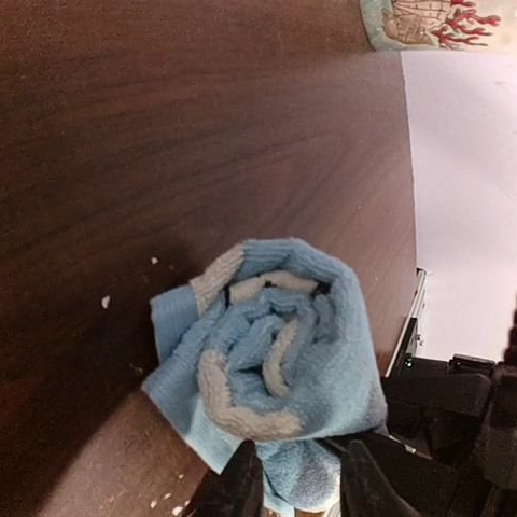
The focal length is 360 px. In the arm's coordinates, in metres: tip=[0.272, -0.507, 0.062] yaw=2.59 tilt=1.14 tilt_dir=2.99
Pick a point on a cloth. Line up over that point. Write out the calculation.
Cloth: pixel (266, 358)
Spot straight below the gripper: (302, 456)
Offset right in the image ≈ 0.012 m (measured parallel to the ground, though from here the point appears left of the landing spot)
Offset up in the image ≈ 0.025 m
Image right, in the arm's axes = (cos(yaw), sin(yaw)) = (cos(2.59), sin(2.59)) = (-0.852, 0.524)
Image up, in the arm's axes = (-sin(yaw), cos(yaw)) = (-0.524, -0.852)
Move = offset right · image right + offset up · image up = 0.012 · (-0.852, 0.524) + 0.025 · (-0.524, -0.852) = (-0.023, -0.015) m
New position = tip + move = (0.272, -0.507) + (-0.023, -0.015) = (0.249, -0.522) m
Distance to move = √((-0.023)² + (-0.015)²) = 0.027 m
Lined up before moving (within 0.02 m)? 0.027 ≥ 0.02, so no
